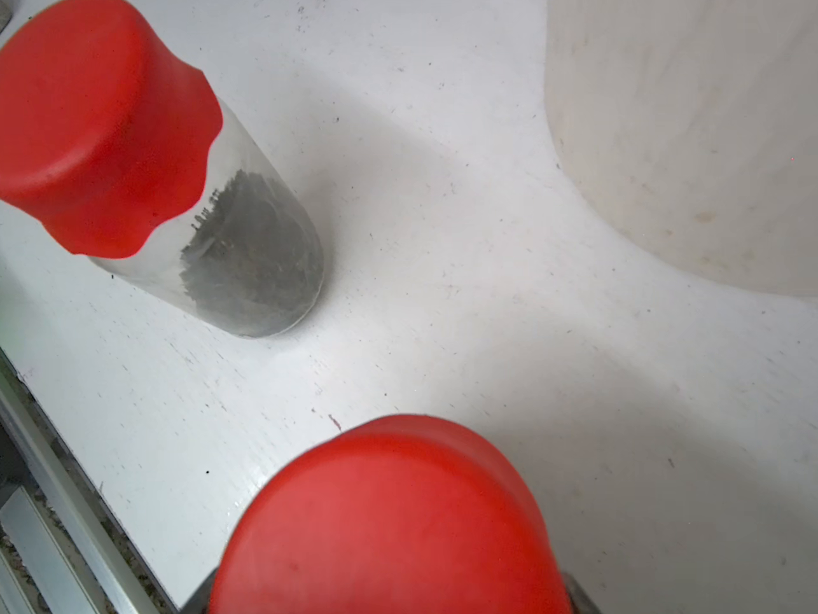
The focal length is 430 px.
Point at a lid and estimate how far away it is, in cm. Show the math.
Position in the image: (91, 132)
Edge pixels: (19, 207), (169, 52)
Apparent size = √((169 − 19)² + (207 − 52)²) = 216 px
Real size ≈ 5.8 cm
Distance from the camera = focal length × real size / apparent size = 430 × 5.8 / 216 = 11.5 cm
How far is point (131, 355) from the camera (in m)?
0.254
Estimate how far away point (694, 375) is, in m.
0.187
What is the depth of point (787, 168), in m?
0.115
